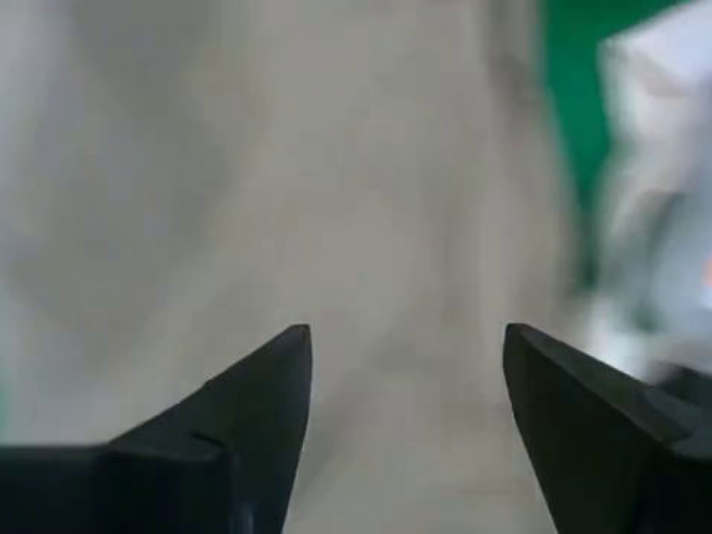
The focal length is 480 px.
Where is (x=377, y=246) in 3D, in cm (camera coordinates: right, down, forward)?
(1.0, -1.0, 23.0)

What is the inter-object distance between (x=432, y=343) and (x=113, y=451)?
0.686 ft

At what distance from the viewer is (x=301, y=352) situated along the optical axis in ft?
0.296

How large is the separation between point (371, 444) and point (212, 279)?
4.25 inches

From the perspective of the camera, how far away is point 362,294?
9.01 inches

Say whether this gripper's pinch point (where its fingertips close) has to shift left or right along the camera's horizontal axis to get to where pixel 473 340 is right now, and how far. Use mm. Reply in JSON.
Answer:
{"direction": "right", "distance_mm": 46}

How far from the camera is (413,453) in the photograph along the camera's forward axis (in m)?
0.235

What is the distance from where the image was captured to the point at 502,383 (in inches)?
9.62

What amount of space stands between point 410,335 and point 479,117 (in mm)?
115

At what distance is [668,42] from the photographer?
10.42 inches

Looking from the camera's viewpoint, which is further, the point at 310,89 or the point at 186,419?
the point at 310,89

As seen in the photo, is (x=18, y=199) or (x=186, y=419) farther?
(x=18, y=199)

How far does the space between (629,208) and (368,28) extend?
16.7 cm

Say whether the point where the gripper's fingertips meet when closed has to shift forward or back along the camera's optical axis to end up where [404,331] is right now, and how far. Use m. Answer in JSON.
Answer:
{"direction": "forward", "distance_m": 0.124}

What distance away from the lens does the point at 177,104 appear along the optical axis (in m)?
0.211

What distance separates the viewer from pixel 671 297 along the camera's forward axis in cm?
24.4

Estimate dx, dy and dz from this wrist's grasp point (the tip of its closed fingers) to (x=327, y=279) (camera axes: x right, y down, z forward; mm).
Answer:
(-27, -13, 116)

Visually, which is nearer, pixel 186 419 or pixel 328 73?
pixel 186 419

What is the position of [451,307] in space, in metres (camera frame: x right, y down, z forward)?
(0.048, 0.020, 0.238)

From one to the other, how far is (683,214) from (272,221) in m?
0.213

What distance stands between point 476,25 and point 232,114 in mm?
134

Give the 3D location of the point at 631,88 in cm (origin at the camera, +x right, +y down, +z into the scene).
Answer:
(15.3, -10.0, 26.2)

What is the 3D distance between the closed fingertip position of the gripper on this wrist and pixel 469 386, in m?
0.145

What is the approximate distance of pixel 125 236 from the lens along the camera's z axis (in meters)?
0.207

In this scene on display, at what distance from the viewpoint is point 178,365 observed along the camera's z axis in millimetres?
215
